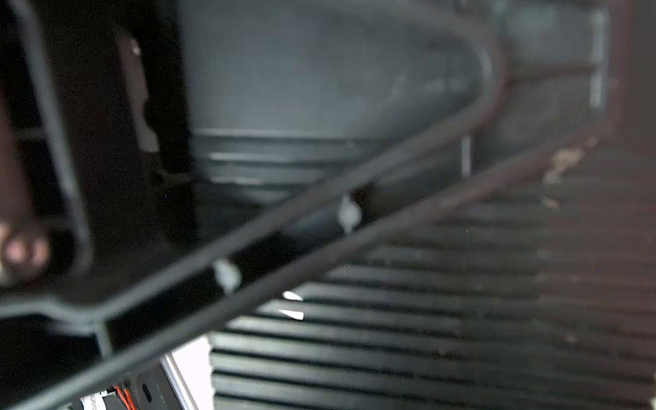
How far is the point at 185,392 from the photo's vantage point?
0.335 meters

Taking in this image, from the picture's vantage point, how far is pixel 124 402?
35.2 centimetres

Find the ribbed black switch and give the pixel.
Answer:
(450,372)

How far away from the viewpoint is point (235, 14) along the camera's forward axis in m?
0.051

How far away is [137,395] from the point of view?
35.0 centimetres
